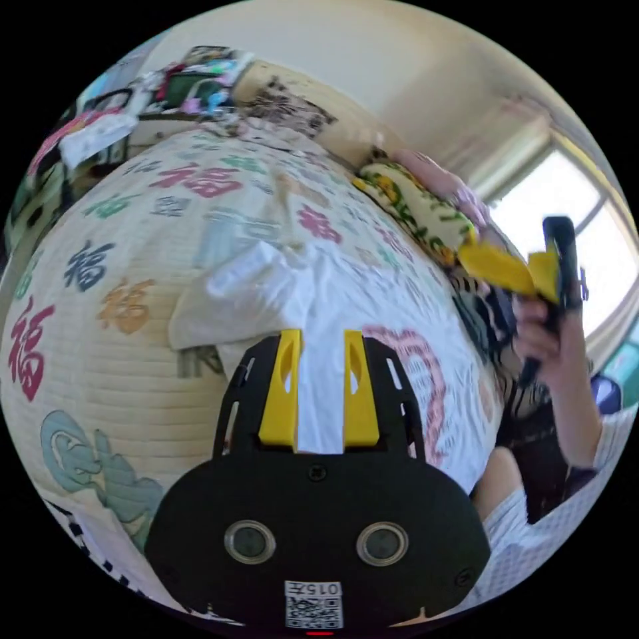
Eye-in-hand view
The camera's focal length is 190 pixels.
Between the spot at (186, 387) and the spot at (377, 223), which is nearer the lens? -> spot at (186, 387)
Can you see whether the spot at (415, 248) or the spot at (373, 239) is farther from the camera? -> spot at (415, 248)
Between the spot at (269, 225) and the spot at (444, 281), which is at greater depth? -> spot at (444, 281)
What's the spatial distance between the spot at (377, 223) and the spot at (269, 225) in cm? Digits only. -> 68.0
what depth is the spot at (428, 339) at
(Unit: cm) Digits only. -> 49.4
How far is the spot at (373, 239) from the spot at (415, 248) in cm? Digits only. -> 60.9
